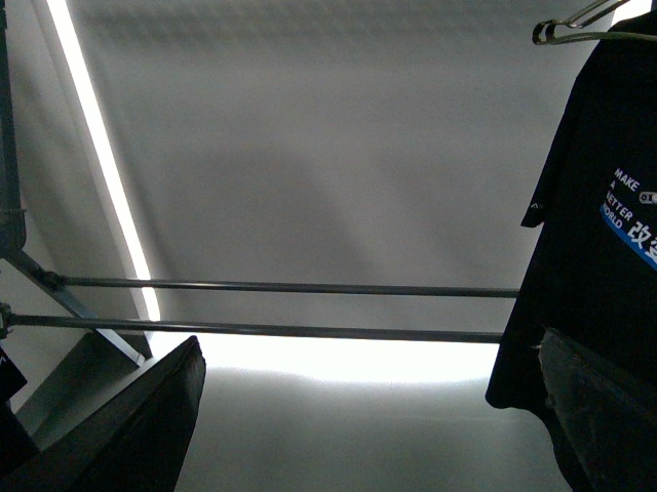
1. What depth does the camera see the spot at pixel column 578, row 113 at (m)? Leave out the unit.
0.642
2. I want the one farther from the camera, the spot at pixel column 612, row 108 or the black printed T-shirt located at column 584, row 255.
black printed T-shirt located at column 584, row 255
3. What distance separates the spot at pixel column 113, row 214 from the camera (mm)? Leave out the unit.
1334
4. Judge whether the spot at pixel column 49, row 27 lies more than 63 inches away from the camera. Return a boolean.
False
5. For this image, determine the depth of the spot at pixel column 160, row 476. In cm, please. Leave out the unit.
7.9
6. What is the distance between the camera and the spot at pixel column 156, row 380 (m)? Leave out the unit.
0.080
